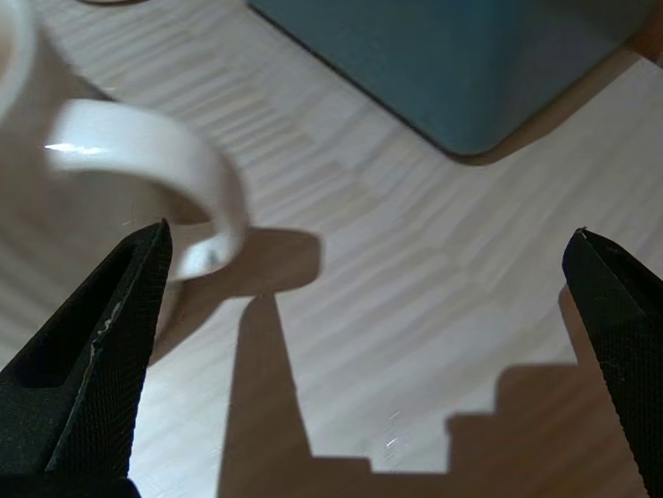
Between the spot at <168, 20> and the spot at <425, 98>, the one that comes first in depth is the spot at <425, 98>.
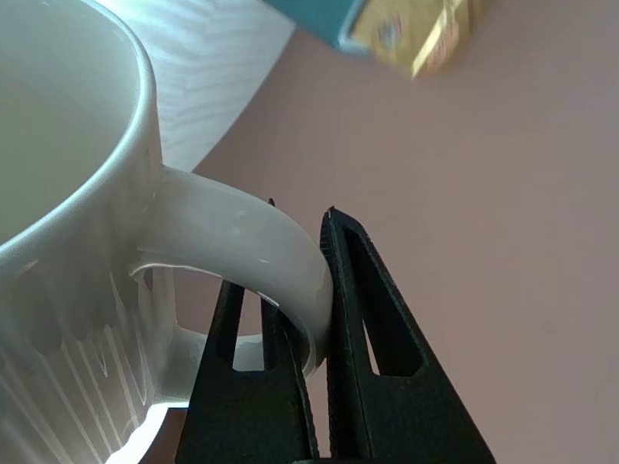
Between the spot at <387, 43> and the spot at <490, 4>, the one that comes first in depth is the spot at <387, 43>.
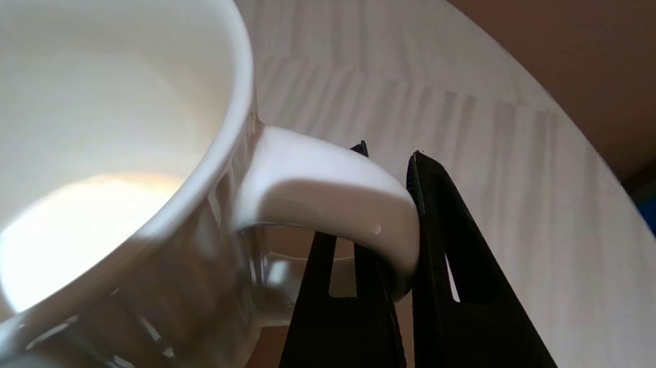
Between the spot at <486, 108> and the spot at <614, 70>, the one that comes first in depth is the spot at <486, 108>.
